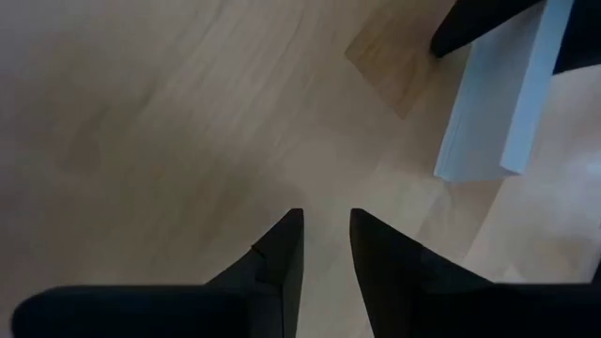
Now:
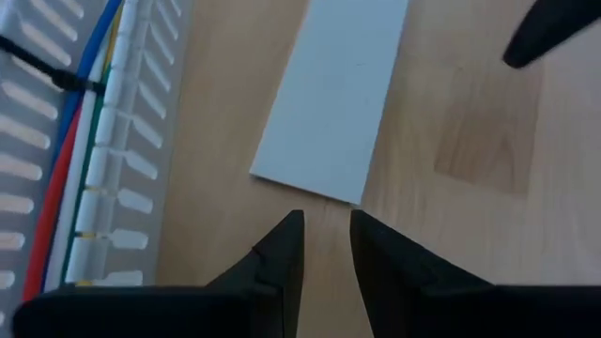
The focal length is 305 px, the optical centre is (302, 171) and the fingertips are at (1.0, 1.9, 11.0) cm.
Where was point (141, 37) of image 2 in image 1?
out of view
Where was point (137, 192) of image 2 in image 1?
out of view
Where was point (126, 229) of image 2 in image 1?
out of view
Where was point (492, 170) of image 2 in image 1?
[390, 84]
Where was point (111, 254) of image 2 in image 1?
out of view
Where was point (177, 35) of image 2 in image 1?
out of view
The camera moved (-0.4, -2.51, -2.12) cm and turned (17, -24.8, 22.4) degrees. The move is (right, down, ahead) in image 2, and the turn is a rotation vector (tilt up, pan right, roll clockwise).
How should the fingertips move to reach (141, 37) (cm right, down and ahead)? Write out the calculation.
Match in image 1: out of view, so can't triangulate
Estimated depth ≈ 11.7 cm
Right of the camera = (x - centre x) × depth / focal length = (141 - 302) × 11.7 / 305 = -6.2 cm
Down from the camera = (y - centre y) × depth / focal length = (37 - 171) × 11.7 / 305 = -5.1 cm
Offset = (right, down, depth) - fingertips = (-6.2, -5.1, 11.7) - (1.0, 1.9, 11.0) = (-7.2, -7.0, 0.7) cm
Would closing now pinch that exact spot? no
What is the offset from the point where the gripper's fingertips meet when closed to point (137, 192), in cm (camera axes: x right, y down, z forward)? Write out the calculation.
Match in image 1: out of view, so can't triangulate
Estimated depth ≈ 11.5 cm
Right of the camera = (x - centre x) × depth / focal length = (137 - 302) × 11.5 / 305 = -6.2 cm
Down from the camera = (y - centre y) × depth / focal length = (192 - 171) × 11.5 / 305 = 0.8 cm
Offset = (right, down, depth) - fingertips = (-6.2, 0.8, 11.5) - (1.0, 1.9, 11.0) = (-7.2, -1.1, 0.5) cm
Would closing now pinch that exact spot? no
